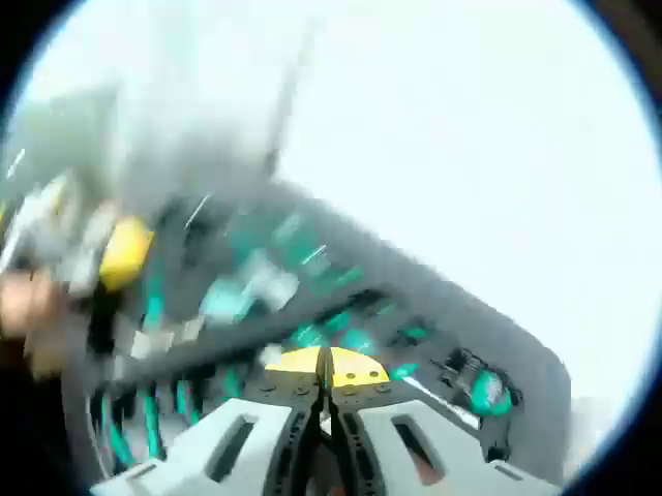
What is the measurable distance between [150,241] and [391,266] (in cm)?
38.8

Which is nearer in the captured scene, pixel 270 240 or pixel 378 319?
pixel 378 319

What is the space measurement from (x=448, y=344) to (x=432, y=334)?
25 millimetres

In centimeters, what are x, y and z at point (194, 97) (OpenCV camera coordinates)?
(-51.0, -57.4, 57.0)

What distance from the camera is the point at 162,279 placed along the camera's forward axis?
8.03 inches

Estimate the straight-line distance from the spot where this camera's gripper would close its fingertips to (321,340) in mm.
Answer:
84

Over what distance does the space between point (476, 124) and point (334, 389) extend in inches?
20.32

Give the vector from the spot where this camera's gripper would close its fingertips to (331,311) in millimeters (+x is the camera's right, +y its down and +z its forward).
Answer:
(-8, 17, 113)

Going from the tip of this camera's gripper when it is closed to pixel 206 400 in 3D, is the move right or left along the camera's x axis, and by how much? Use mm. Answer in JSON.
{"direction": "left", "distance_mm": 103}

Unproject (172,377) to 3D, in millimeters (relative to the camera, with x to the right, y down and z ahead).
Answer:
(-126, 105, 119)

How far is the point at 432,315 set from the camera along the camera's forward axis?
27.7cm

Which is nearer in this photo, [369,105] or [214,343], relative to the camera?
[214,343]

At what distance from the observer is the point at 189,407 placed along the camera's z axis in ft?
0.34

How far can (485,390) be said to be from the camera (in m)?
0.15

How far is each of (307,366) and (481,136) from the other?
501 millimetres

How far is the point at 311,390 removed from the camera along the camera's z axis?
0.223ft

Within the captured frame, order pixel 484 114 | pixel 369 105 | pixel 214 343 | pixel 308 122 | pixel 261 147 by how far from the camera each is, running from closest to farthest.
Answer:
pixel 214 343
pixel 484 114
pixel 369 105
pixel 308 122
pixel 261 147

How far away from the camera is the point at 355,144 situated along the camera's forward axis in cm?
59.0

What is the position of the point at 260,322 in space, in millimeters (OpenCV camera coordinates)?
(-67, 73, 198)

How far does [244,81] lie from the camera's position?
0.65 meters

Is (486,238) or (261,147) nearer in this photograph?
(486,238)

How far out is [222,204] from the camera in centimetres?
44.2

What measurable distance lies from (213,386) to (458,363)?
24.9cm

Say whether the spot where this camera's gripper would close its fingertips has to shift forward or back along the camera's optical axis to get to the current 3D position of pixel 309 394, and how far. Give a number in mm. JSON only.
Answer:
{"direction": "back", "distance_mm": 63}

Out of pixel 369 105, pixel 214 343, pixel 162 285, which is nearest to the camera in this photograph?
pixel 214 343

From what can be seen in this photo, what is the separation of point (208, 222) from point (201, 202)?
11.0cm

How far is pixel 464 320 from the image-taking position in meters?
0.29
